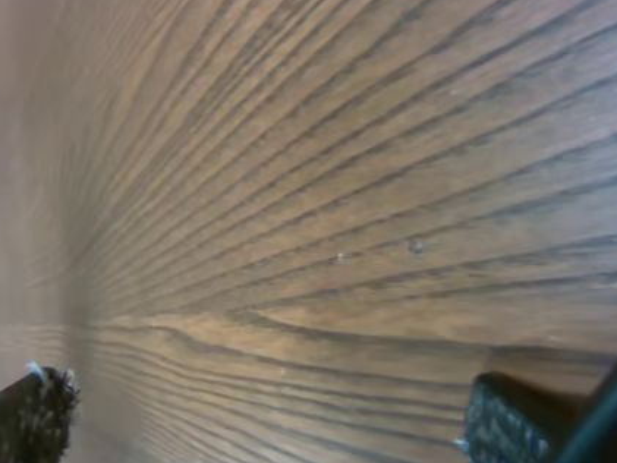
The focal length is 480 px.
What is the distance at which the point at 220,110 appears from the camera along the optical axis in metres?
0.166

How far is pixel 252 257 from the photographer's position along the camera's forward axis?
0.158 meters

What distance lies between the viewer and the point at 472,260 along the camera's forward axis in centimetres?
9.8

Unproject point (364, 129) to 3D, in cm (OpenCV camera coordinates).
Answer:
(1.3, -2.5, 11.7)

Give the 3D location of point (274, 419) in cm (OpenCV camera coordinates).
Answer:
(-1.1, 6.1, 15.5)

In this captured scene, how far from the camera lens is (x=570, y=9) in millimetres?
81

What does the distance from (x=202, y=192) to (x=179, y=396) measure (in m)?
0.095

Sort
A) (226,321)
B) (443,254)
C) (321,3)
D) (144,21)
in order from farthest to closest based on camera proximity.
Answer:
(144,21) > (226,321) > (321,3) > (443,254)

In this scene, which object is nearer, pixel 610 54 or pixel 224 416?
pixel 610 54

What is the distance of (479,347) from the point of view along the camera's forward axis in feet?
0.324

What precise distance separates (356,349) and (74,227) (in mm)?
267

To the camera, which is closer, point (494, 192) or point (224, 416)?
point (494, 192)

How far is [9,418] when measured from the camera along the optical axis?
0.073 meters

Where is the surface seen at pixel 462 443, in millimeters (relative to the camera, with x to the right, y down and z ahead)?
(32, 45, 103)

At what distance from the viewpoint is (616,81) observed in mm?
77

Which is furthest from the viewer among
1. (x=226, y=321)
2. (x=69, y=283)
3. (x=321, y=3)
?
(x=69, y=283)

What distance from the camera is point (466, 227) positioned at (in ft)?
0.324

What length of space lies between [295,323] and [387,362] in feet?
0.115

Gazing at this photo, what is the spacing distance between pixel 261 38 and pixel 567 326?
113 millimetres

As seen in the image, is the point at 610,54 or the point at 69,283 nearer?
the point at 610,54

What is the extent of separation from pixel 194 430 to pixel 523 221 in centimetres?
16.6

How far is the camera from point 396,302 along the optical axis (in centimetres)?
11.4

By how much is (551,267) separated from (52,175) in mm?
371
